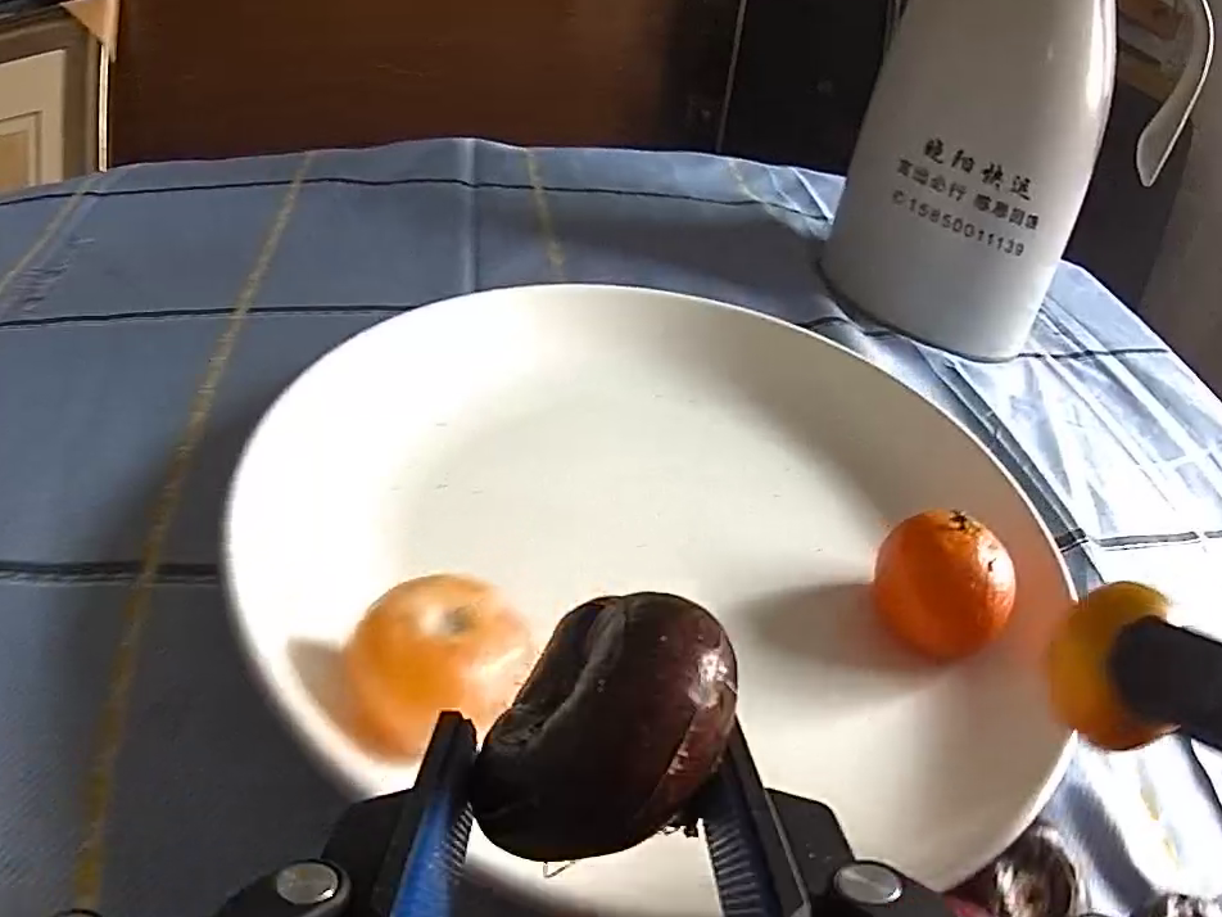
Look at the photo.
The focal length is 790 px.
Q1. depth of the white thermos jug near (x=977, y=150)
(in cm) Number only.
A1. 33.4

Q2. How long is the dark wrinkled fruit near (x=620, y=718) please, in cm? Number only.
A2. 4.2

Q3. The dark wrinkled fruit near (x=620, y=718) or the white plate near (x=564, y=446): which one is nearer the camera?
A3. dark wrinkled fruit

